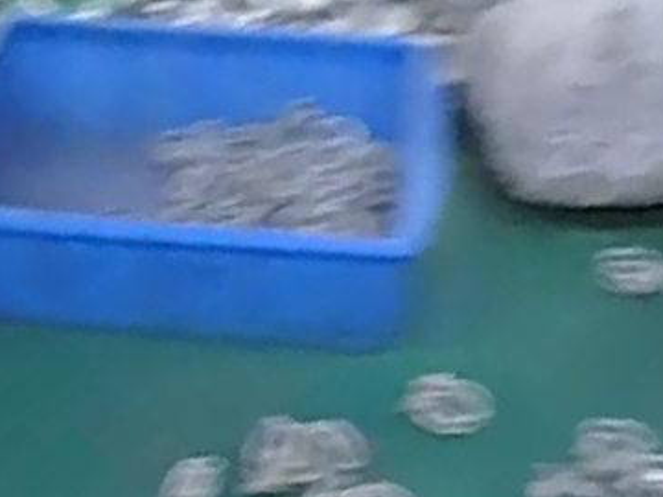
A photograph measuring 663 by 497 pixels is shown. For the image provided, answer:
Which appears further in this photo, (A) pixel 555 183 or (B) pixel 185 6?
(B) pixel 185 6

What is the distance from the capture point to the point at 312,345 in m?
0.601

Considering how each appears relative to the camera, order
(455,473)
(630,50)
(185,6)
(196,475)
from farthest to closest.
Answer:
(185,6)
(630,50)
(455,473)
(196,475)

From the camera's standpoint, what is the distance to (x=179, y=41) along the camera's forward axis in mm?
679

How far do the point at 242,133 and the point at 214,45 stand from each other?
52 mm

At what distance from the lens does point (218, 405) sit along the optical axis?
618 mm

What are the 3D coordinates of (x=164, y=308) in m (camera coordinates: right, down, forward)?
(-0.079, 0.028, 0.589)

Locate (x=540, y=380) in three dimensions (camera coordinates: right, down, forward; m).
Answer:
(0.100, 0.063, 0.602)

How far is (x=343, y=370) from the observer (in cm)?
60.7

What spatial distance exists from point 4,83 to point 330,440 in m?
0.269

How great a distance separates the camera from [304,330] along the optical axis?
59.8cm

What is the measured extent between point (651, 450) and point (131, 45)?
1.124ft

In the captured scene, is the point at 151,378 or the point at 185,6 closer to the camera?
the point at 151,378

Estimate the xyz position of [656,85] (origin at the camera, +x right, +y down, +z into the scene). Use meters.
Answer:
(0.165, -0.083, 0.640)

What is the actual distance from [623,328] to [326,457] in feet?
0.566

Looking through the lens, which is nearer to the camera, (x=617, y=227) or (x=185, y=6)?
(x=617, y=227)

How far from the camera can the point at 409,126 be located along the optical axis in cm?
62.3

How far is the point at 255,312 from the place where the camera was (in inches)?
23.30

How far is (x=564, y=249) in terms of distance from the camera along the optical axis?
25.44 inches

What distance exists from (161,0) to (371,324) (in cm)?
29.6

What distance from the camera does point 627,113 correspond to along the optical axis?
650mm

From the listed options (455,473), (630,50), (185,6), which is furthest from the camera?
(185,6)

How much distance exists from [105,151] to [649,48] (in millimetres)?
291
